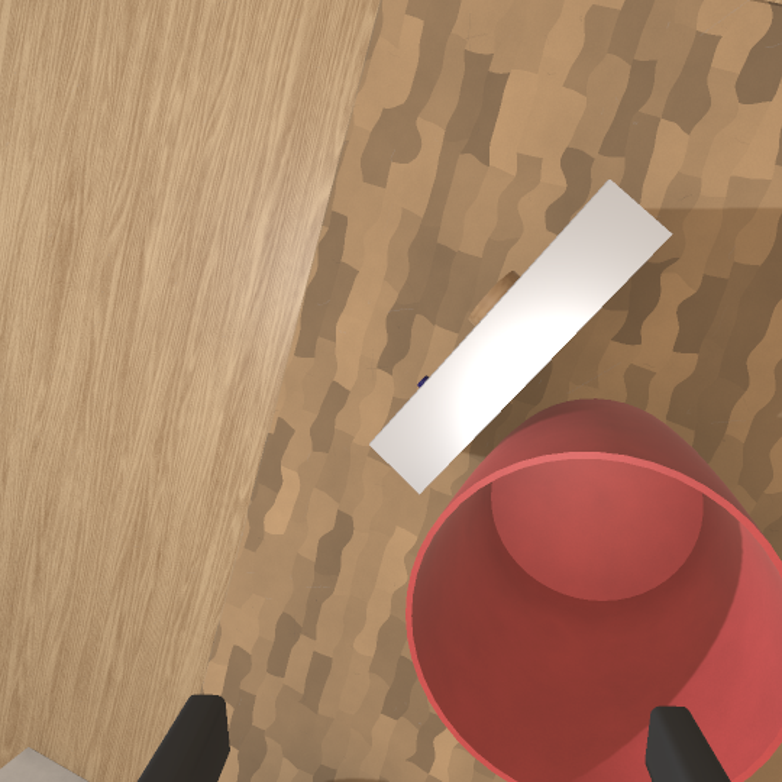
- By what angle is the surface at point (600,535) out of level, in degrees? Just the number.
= 0
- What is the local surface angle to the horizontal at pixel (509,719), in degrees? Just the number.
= 89
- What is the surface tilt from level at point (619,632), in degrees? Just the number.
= 86
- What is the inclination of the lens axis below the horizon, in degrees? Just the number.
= 70
